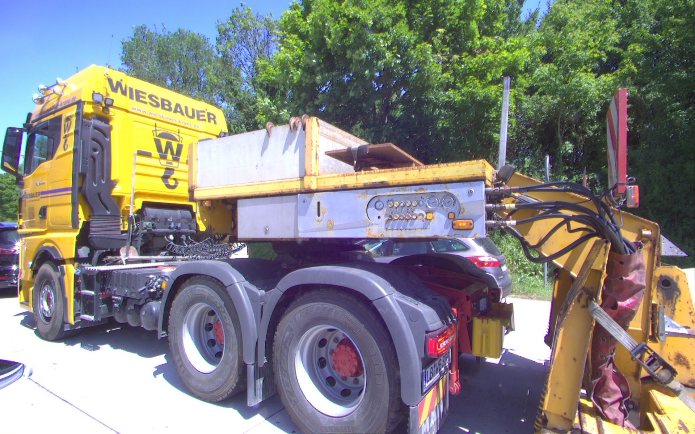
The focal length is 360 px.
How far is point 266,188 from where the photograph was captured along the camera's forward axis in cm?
260

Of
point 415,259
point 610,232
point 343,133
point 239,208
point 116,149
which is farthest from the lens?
point 116,149

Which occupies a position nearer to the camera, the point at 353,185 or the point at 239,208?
the point at 353,185

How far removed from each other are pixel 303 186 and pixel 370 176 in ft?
1.74

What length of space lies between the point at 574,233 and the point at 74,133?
5.61 m

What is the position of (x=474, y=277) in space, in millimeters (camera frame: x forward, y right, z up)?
(3671, 1311, -539)

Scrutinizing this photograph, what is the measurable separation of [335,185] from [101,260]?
430cm

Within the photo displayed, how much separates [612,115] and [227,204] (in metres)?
2.75

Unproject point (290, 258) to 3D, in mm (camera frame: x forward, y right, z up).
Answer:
(3308, -535, -308)

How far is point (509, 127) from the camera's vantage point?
2.28 metres

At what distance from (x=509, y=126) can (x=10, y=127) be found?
6707 millimetres

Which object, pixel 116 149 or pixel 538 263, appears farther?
pixel 116 149

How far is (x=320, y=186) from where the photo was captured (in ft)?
7.77

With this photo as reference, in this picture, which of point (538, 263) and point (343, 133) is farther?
point (343, 133)

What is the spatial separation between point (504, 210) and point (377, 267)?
259cm

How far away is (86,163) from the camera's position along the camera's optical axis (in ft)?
14.8

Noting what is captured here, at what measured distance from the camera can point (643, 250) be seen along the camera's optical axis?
5.89ft

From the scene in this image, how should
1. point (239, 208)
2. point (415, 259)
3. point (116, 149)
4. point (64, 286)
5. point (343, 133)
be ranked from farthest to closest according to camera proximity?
point (116, 149) → point (64, 286) → point (415, 259) → point (239, 208) → point (343, 133)

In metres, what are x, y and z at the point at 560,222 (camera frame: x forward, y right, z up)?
(2.15, 1.29, 0.01)

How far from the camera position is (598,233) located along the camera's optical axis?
2064 millimetres

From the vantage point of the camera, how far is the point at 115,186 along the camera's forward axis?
4.85 m

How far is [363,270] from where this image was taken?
408 centimetres

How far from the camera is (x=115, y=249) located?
4855 mm
